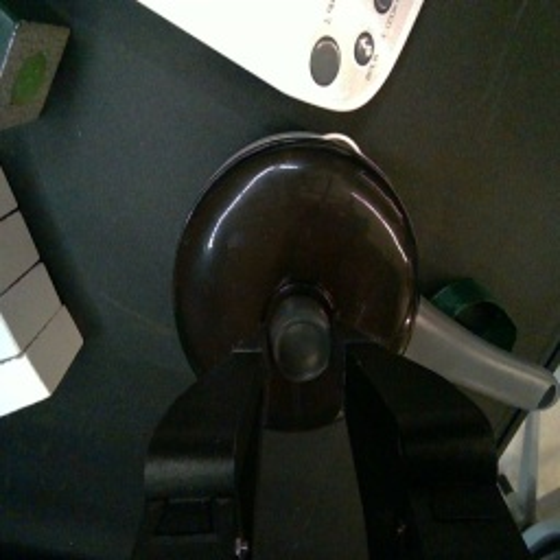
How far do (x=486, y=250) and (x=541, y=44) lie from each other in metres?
0.079

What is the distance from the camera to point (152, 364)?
21.3 centimetres

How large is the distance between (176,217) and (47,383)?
89 mm

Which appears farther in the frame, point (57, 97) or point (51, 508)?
point (51, 508)

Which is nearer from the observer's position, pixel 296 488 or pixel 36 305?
pixel 36 305

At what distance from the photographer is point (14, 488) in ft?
0.796

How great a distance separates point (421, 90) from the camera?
164 millimetres

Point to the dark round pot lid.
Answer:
(285, 243)

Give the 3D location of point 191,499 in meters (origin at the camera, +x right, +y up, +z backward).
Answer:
(-0.018, -0.033, -0.069)

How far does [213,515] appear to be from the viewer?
6.9 cm

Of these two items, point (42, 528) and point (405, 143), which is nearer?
point (405, 143)

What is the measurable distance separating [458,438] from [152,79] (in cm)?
16.0

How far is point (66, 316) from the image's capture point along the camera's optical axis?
19.3 centimetres

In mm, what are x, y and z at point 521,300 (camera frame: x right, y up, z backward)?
(149, -8, -211)

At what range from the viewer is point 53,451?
233mm

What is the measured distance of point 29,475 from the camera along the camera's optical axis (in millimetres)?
239

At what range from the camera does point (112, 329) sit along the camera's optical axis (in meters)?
0.202

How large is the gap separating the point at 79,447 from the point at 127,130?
168 mm
